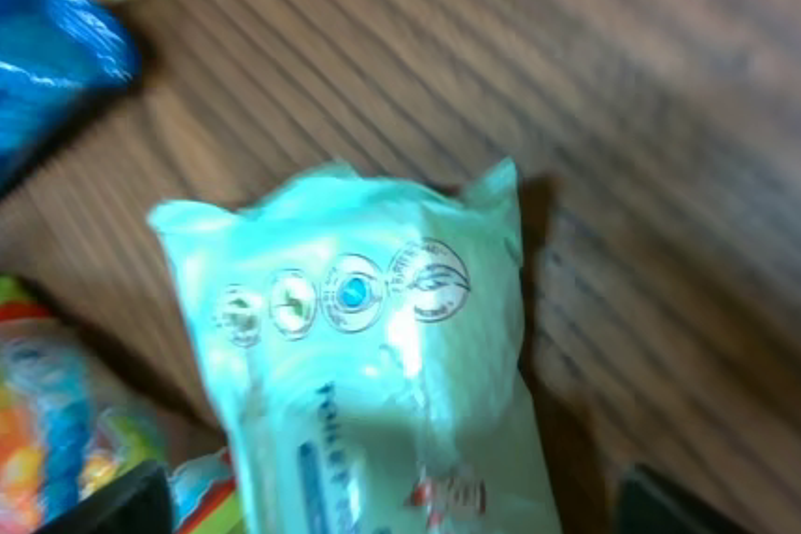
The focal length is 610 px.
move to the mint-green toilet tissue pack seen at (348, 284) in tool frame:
Left by 8mm / up by 22mm / forward by 29mm
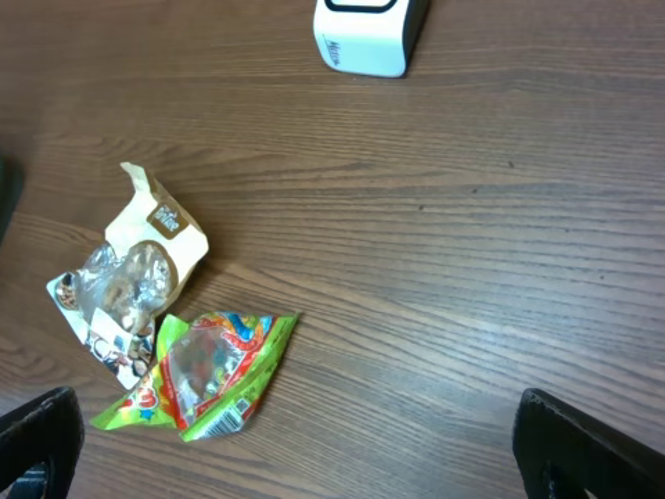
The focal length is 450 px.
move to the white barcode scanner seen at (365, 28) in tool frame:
Right by 59mm / up by 83mm / forward by 369mm
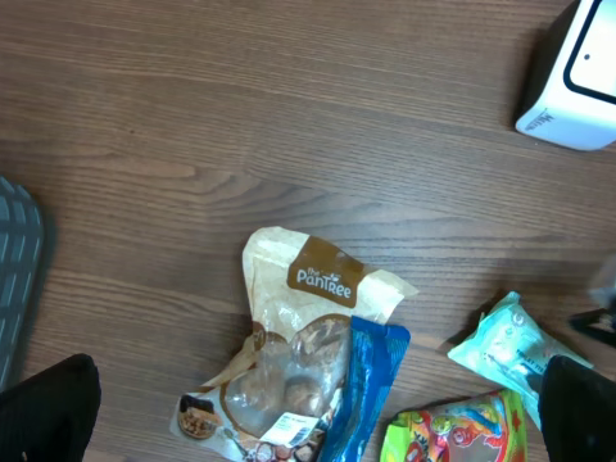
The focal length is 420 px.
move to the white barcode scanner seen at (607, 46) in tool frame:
Right by 252mm / up by 60mm / forward by 317mm
